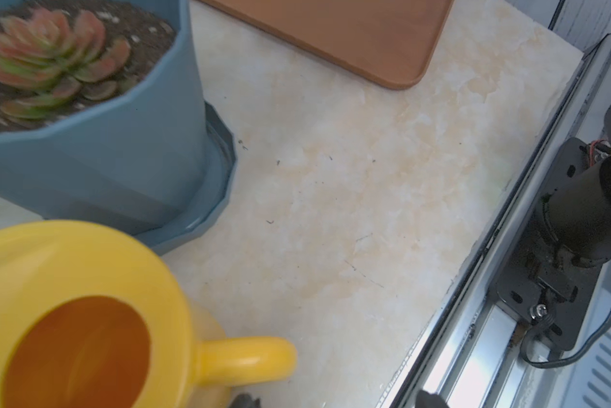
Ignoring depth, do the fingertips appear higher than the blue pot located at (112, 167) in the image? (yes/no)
No.
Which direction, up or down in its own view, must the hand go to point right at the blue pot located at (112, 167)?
up
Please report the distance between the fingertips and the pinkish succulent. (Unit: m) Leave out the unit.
0.186
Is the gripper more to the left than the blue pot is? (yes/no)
No.
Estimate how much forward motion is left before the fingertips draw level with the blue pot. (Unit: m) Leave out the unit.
0.078
